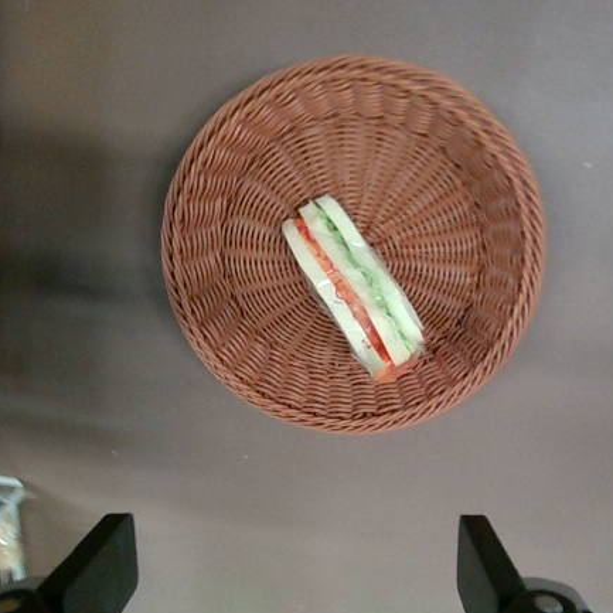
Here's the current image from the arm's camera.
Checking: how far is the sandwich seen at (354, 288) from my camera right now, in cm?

roughly 39.8 centimeters

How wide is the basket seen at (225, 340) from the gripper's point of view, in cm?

roughly 29.1 centimeters

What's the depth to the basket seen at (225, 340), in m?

roughly 0.474 meters

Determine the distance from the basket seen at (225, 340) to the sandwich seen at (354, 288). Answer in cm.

roughly 13.8 centimeters

